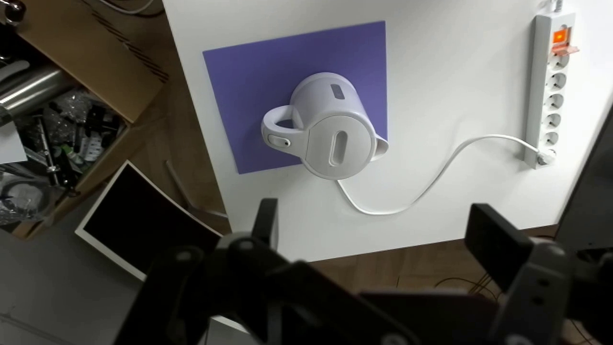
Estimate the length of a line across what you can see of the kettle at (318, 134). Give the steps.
Actual size ≈ 13.7 cm
Endpoints: (291, 154), (362, 104)
Apparent size = √((362 - 291)² + (154 - 104)²) = 87 px
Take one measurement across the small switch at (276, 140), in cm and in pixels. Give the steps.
Actual size ≈ 3.7 cm
Endpoints: (267, 138), (290, 144)
Apparent size = √((290 - 267)² + (144 - 138)²) = 24 px
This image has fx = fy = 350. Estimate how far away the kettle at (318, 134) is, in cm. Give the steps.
Depth = focal length · actual size / apparent size = 350 · 13.7 / 87 = 55.1 cm
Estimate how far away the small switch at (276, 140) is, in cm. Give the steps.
Depth = focal length · actual size / apparent size = 350 · 3.7 / 24 = 54.0 cm
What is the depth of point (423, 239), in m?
0.909
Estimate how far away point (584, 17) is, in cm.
65.4
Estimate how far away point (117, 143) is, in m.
0.958
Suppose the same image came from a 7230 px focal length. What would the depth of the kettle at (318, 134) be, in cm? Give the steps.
Depth = focal length · actual size / apparent size = 7230 · 13.7 / 87 = 1138.5 cm
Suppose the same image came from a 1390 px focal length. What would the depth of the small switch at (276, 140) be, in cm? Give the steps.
Depth = focal length · actual size / apparent size = 1390 · 3.7 / 24 = 214.3 cm
